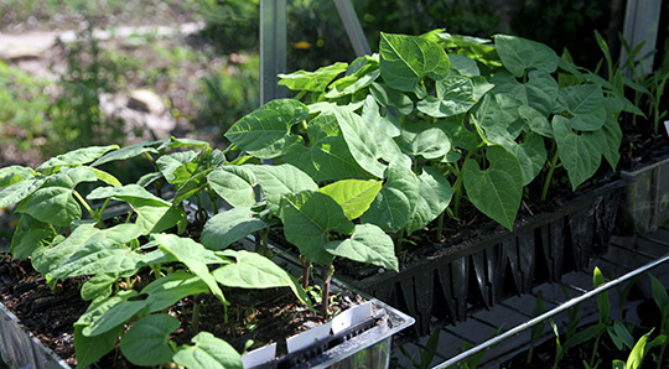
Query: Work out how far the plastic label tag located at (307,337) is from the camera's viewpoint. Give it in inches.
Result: 37.5 inches.
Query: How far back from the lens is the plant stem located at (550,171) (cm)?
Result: 129.7 centimetres.
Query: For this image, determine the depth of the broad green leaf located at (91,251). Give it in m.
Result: 0.951 metres.
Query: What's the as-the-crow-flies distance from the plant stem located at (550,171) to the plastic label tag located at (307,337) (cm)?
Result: 47.0 centimetres.
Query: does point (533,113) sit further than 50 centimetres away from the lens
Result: Yes.
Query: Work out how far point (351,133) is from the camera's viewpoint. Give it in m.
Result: 1.056 metres.
